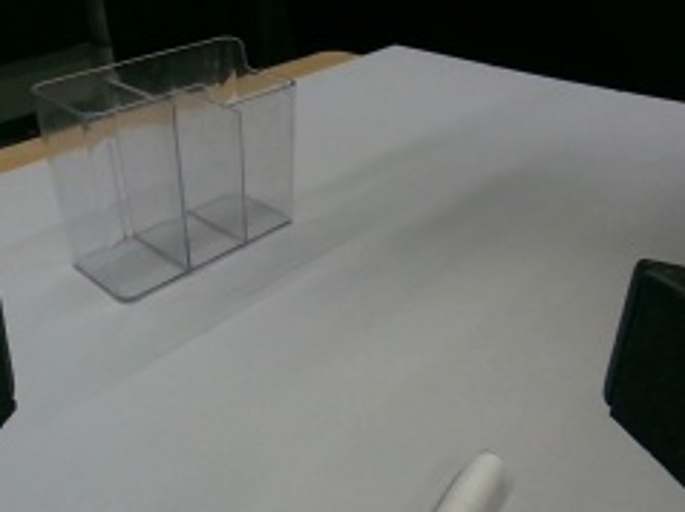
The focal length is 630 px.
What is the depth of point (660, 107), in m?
0.54
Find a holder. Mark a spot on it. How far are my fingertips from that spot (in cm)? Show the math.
Where the fingertips would meet: at (317, 319), depth ≈ 11.2 cm
Holder: at (165, 128), depth ≈ 29.7 cm
Ahead = object depth − fingertip depth = 29.7 − 11.2 = 18.5 cm
Right of the fingertips ≈ -5.6 cm
Down from the fingertips ≈ -8.8 cm
Total distance = √(ahead² + right² + down²) = √(18.5² + (-5.6)² + (-8.8)²) = 21.2 cm
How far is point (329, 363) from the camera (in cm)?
28.8
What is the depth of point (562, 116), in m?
0.53
